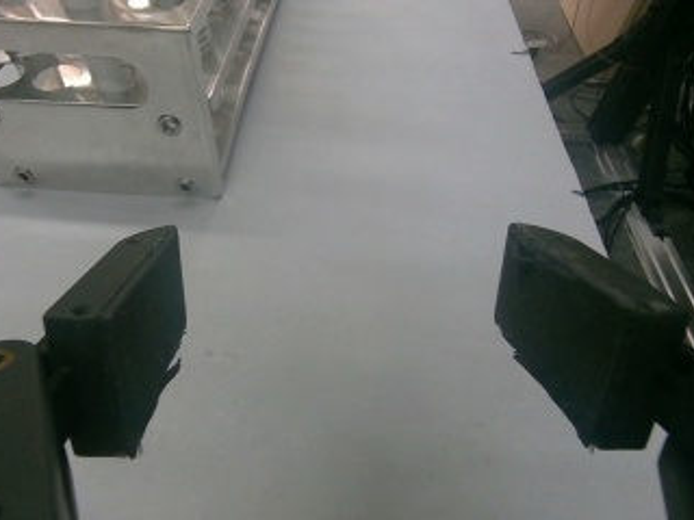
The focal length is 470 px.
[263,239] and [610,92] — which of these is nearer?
[263,239]

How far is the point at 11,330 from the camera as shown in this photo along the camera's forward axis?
0.497 ft

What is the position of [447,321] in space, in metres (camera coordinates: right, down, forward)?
(0.034, 0.021, 0.167)

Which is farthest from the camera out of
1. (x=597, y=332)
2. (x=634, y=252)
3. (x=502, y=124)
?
(x=634, y=252)

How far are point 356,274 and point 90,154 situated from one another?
4.55 inches

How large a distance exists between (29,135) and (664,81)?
1.376 m

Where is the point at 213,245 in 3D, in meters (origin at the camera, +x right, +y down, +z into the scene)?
(-0.052, -0.006, 0.181)

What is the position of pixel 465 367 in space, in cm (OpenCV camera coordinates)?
(3.8, 3.5, 15.6)

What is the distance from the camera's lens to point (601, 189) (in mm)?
1300

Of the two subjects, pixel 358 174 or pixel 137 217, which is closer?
pixel 137 217

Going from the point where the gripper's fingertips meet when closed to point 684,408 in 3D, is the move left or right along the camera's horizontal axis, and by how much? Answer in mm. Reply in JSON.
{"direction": "right", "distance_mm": 48}

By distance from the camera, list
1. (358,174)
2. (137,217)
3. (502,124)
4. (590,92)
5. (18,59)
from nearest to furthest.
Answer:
(18,59) < (137,217) < (358,174) < (502,124) < (590,92)

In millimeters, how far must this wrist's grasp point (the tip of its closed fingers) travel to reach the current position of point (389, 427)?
54

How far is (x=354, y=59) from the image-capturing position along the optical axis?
0.915ft

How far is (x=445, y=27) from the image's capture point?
0.311 metres

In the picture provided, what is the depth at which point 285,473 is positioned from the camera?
13.1cm

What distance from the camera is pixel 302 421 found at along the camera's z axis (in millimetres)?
140

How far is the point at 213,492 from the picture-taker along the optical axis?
0.413ft

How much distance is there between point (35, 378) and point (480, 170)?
0.199 meters

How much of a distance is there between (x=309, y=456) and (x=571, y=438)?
0.077 meters

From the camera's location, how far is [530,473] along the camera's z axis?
13.7 cm

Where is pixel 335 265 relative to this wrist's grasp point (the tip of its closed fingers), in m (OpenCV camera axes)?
(-0.004, -0.004, 0.066)

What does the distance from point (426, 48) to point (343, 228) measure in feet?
0.530

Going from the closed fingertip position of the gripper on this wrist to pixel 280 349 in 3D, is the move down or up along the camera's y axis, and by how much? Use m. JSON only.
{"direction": "down", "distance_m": 0.023}

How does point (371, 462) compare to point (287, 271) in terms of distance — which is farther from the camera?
point (287, 271)

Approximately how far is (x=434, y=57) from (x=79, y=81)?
0.201 metres

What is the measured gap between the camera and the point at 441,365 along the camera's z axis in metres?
0.156
